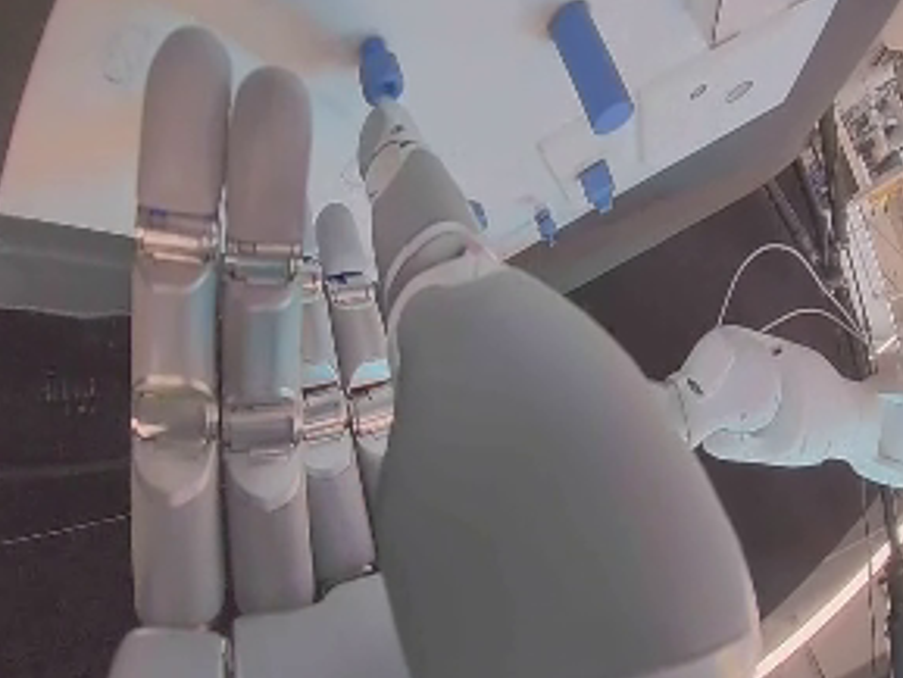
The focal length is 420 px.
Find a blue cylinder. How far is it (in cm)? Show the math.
Location: (598, 82)
Opposite edges: (563, 5), (617, 127)
Apparent size = sqrt((617 - 563)**2 + (127 - 5)**2) = 133 px
True size ~ 4.5 cm
Depth = focal length * true size / apparent size = 420 * 4.5 / 133 = 14.2 cm
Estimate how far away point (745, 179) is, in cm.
53.7
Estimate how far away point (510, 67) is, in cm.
17.5
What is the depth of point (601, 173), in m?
0.281
